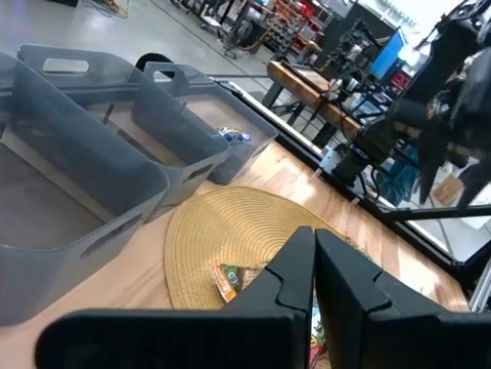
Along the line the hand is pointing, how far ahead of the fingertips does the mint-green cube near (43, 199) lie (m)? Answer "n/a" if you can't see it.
n/a

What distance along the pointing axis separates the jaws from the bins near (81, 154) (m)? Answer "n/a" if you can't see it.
approx. 0.201 meters

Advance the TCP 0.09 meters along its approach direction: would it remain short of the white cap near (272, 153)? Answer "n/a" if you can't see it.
n/a

